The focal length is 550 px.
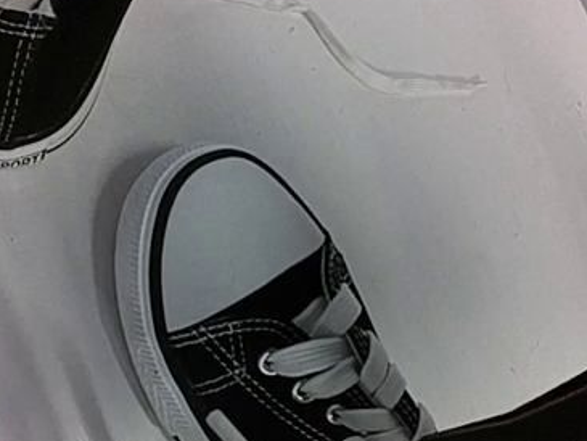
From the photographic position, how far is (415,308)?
276 millimetres

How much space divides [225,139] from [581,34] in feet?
1.615

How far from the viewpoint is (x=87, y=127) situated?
0.672ft

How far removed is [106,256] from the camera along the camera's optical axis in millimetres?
196

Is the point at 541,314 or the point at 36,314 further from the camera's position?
the point at 541,314

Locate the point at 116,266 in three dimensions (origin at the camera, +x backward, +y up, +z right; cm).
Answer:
(-18.4, -1.5, -6.2)

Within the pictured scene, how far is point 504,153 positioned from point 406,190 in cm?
11.5

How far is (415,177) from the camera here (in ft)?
0.991

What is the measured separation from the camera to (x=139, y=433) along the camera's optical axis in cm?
18.3

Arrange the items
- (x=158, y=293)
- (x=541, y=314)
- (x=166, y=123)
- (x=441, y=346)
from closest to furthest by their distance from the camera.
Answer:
(x=158, y=293), (x=166, y=123), (x=441, y=346), (x=541, y=314)

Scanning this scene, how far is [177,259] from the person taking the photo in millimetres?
174

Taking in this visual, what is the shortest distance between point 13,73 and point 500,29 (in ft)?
1.284

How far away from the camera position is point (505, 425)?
14.4 centimetres

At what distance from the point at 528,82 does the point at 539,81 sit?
0.023 m

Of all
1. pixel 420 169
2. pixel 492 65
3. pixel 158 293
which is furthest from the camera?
pixel 492 65

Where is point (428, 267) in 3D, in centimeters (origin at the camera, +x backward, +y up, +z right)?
(-28.9, -2.5, 7.3)

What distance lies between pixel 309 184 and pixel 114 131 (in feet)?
0.309

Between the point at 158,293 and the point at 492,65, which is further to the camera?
the point at 492,65

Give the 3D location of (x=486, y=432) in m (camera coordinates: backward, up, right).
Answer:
(-0.148, -0.062, 0.058)

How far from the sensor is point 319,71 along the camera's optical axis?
0.925 ft

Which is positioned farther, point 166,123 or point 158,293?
point 166,123

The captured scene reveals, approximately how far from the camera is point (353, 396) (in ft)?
0.601

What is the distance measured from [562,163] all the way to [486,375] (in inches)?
8.40
